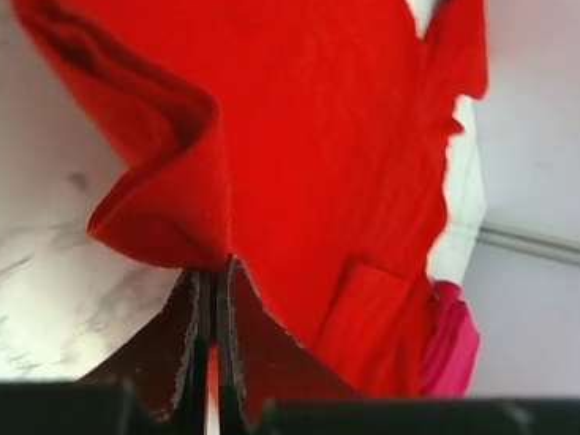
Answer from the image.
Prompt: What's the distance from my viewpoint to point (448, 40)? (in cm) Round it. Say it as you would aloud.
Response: fifty-seven centimetres

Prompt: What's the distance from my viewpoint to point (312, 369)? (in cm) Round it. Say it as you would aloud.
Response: eight centimetres

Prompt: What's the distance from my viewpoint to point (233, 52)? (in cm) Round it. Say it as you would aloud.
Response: thirty centimetres

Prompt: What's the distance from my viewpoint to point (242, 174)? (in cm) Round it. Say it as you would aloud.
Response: thirty-four centimetres

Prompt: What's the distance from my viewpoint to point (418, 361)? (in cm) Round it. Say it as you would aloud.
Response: sixty-eight centimetres

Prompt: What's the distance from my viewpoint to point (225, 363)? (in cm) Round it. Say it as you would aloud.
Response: nine centimetres

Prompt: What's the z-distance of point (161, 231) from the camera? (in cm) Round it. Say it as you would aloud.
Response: fifteen centimetres

